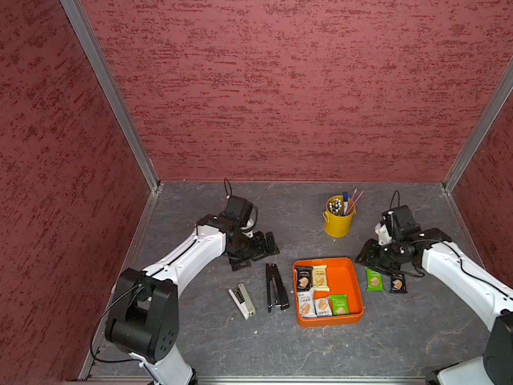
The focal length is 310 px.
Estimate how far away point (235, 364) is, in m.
0.817
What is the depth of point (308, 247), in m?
1.051
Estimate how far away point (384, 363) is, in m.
0.819
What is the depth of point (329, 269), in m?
0.983
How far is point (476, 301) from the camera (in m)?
0.502
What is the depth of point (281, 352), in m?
0.833
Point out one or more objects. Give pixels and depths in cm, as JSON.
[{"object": "orange plastic storage box", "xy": [327, 290], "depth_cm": 94.0}, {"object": "pens in bucket", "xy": [343, 207], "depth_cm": 104.5}, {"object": "black stapler", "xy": [277, 296], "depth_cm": 91.3}, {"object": "yellow pen holder bucket", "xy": [336, 226], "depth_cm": 104.1}]
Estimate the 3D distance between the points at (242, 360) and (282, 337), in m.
0.120
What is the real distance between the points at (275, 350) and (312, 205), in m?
0.536
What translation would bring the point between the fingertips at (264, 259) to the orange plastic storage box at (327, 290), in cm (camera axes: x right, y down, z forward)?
18.9, 9.9, 4.4
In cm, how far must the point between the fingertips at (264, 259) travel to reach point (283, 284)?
10.9
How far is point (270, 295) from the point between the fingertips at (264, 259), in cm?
11.1
